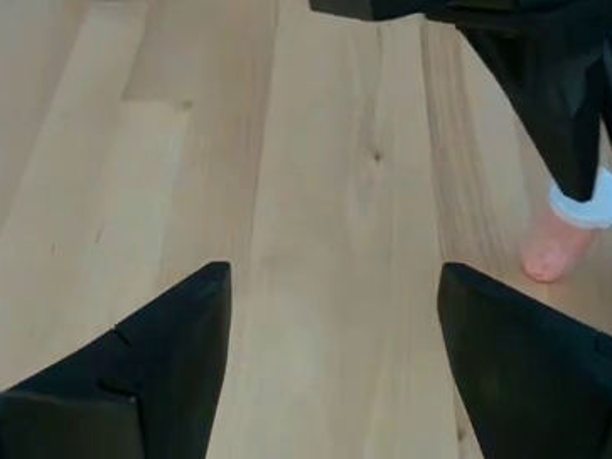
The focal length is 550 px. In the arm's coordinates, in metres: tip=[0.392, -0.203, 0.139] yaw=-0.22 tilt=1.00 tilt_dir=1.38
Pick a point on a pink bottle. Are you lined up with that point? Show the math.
Pink bottle: at (570, 221)
Spot straight below the gripper: (328, 455)
Gap right in the picture ≈ 0.096 m
Gap up in the picture ≈ 0.067 m
Picture right, in the arm's axes = (cos(yaw), sin(yaw)) = (cos(-0.22), sin(-0.22)) = (0.976, -0.218)
Picture up, in the arm's axes = (-sin(yaw), cos(yaw)) = (0.218, 0.976)
Move = gap right × picture right + gap up × picture up = 0.096 × (0.976, -0.218) + 0.067 × (0.218, 0.976) = (0.108, 0.044) m
New position = tip + move = (0.392, -0.203) + (0.108, 0.044) = (0.500, -0.159) m
Distance to move = √(0.108² + 0.044²) = 0.117 m
Lined up (within 0.02 m)? 0.117 ≥ 0.02, so no
